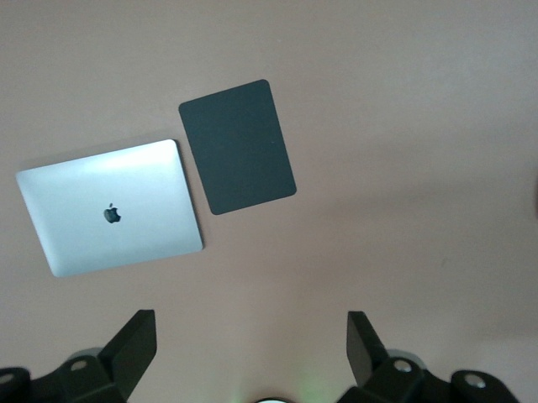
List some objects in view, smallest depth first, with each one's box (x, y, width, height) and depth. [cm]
1. black mouse pad: [179, 80, 117, 134]; 57.9 cm
2. silver laptop: [17, 139, 186, 138]; 59.9 cm

